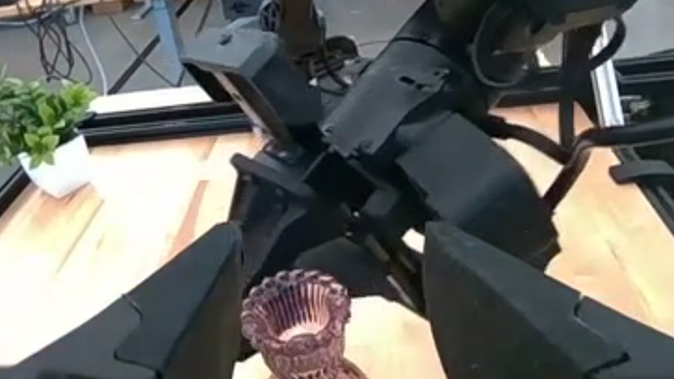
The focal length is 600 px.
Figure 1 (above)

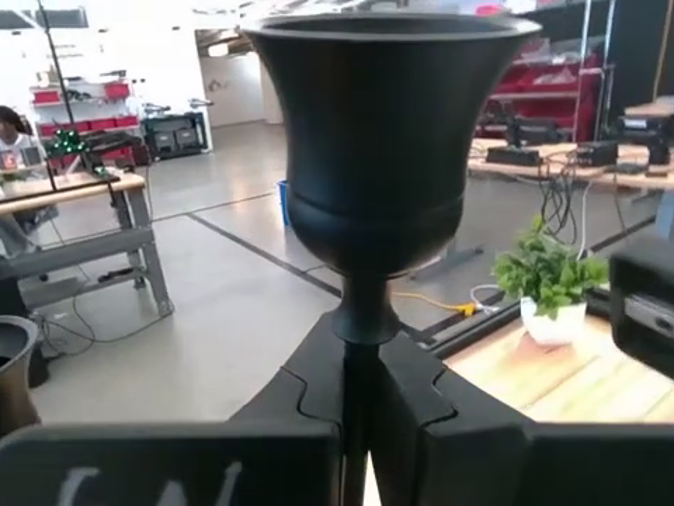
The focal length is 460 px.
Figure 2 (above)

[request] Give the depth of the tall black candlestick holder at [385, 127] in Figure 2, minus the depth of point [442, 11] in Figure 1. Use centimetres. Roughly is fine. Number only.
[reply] -19
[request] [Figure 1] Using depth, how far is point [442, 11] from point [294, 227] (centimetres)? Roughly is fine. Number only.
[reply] 11
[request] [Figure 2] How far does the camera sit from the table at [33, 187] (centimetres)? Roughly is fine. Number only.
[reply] 227
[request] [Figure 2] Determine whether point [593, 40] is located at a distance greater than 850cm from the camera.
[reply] no
